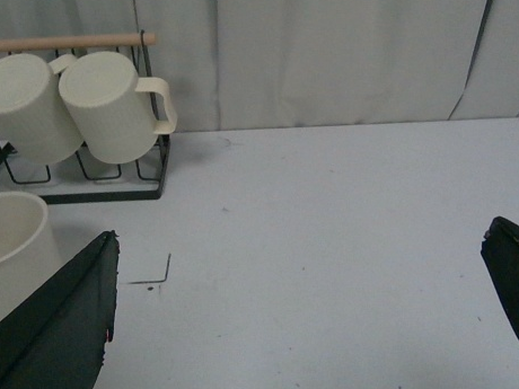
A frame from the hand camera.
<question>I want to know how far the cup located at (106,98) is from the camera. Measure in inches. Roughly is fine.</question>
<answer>Around 17 inches.</answer>
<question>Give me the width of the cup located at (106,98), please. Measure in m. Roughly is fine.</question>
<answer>Around 0.09 meters across.</answer>
